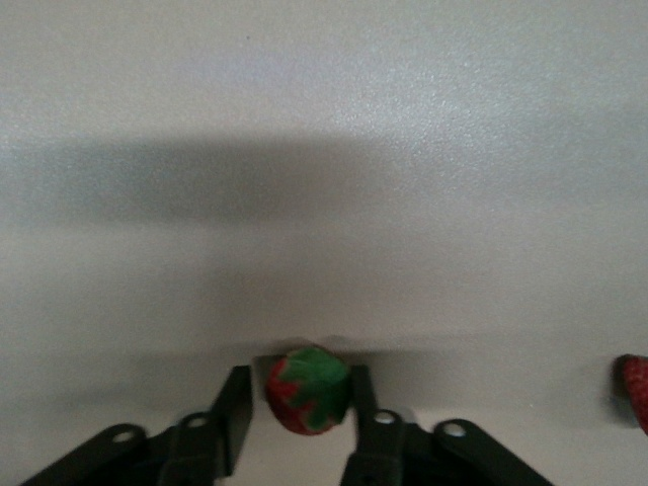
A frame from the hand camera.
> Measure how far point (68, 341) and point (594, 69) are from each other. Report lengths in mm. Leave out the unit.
220
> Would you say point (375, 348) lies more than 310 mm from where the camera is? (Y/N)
N
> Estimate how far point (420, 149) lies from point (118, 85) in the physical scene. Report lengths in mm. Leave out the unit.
107
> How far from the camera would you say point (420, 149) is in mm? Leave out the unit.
138
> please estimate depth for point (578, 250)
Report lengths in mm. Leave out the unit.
147
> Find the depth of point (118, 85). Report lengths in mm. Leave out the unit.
134
